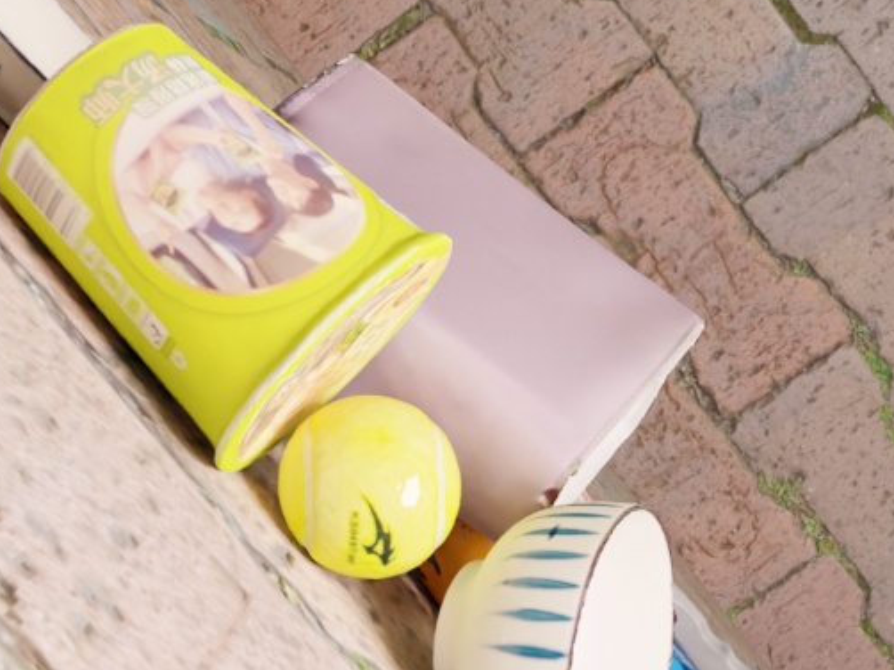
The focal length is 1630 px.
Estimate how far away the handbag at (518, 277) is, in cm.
68.6
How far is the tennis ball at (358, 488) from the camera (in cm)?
58.6
